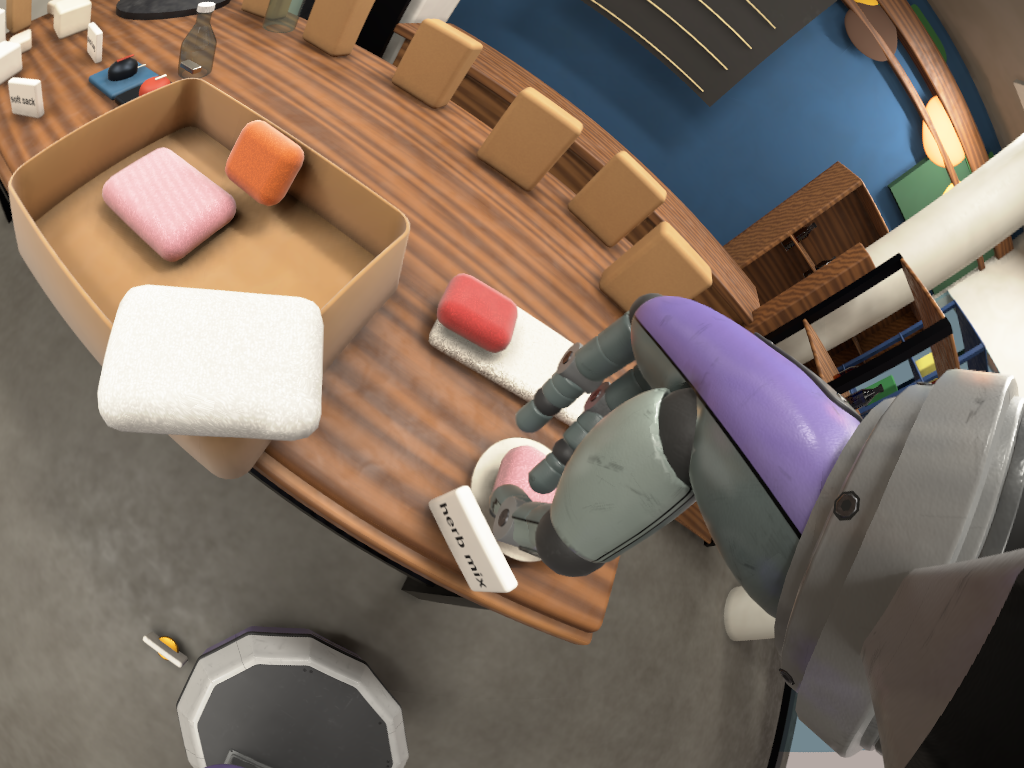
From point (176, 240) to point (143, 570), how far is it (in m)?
0.984

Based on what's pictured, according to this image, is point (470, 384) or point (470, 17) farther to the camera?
point (470, 17)

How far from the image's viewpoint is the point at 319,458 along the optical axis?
1.405 ft

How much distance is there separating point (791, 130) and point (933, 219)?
1.383 meters

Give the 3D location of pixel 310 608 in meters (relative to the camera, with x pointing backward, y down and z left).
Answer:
(-0.937, 0.653, 0.586)

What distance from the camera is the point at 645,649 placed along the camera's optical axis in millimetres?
1489

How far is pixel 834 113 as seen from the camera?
5.513 feet

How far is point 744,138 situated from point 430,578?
123.88 inches

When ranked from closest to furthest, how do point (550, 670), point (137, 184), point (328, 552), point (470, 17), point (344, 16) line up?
1. point (137, 184)
2. point (344, 16)
3. point (328, 552)
4. point (550, 670)
5. point (470, 17)

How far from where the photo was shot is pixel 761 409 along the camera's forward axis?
0.060 metres

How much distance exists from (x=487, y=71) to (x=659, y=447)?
183.0 centimetres

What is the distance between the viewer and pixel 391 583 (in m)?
1.106

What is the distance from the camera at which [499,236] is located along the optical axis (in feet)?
2.584

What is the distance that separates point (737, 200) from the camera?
8.206 ft

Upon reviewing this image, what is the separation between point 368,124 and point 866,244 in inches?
113.72

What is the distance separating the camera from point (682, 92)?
2.089 meters

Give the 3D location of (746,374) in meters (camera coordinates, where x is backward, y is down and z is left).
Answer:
(-0.068, -0.002, -0.045)

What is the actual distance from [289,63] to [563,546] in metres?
1.194

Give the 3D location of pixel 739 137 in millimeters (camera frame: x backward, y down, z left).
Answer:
(-2155, -1755, -1619)

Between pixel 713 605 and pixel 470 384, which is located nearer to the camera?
pixel 470 384

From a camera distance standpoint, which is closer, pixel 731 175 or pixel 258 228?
pixel 258 228

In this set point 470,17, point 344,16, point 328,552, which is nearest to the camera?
point 344,16

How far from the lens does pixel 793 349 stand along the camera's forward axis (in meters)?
1.730
